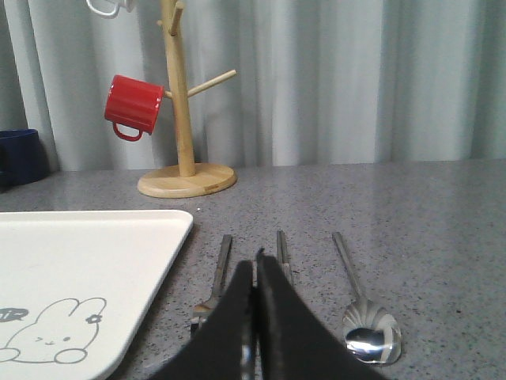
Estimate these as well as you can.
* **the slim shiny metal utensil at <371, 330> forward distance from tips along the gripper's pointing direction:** 11 cm
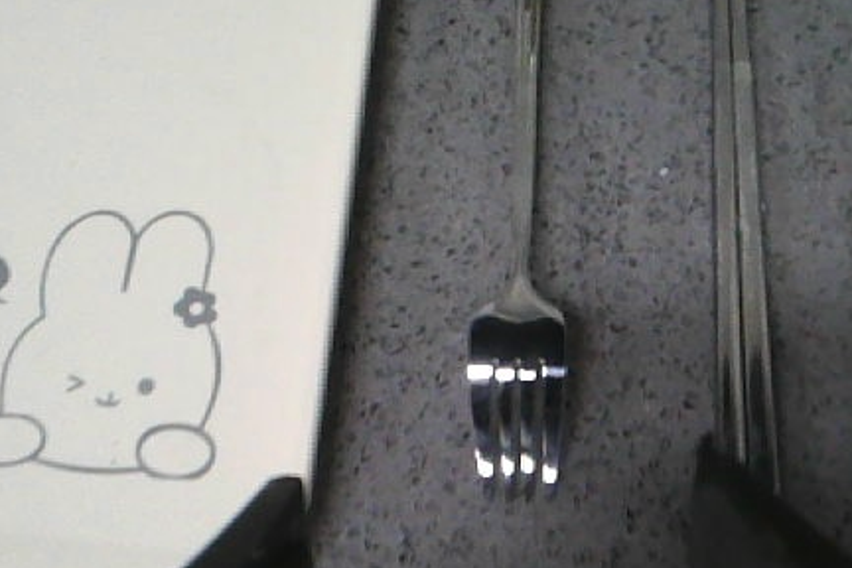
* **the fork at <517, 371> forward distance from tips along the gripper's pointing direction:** 11 cm
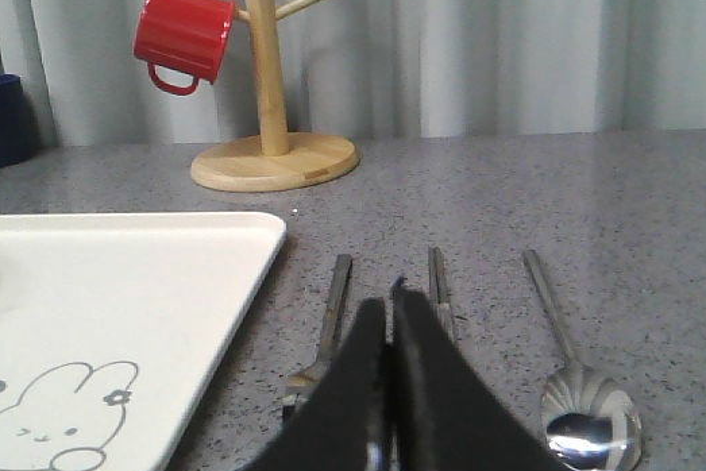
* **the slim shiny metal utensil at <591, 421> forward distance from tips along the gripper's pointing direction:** 11 cm
